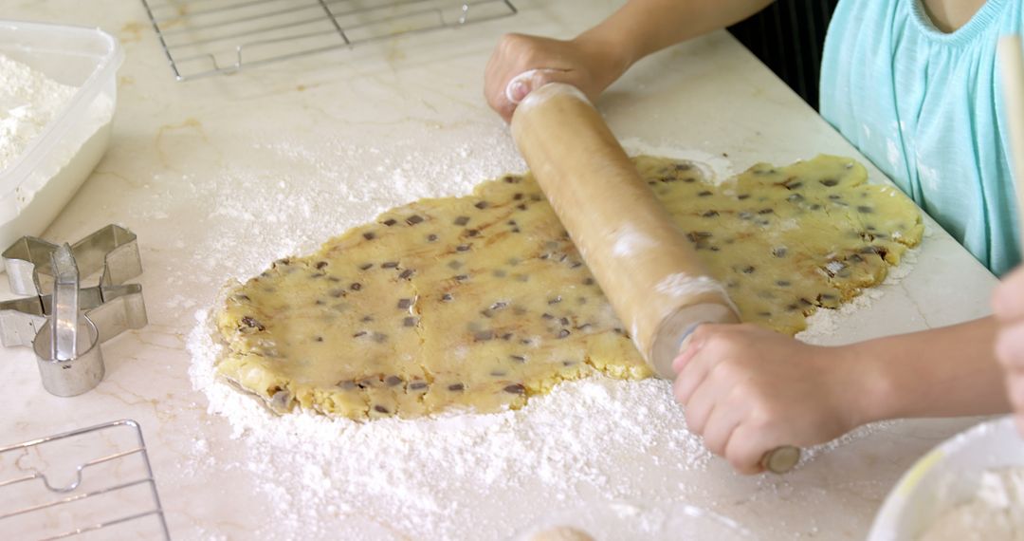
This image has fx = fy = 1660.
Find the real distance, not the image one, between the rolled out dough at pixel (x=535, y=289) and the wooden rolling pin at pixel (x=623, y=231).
9.1 centimetres
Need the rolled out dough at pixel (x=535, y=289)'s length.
51.5 centimetres
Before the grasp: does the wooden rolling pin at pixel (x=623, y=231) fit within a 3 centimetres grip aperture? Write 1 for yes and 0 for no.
0
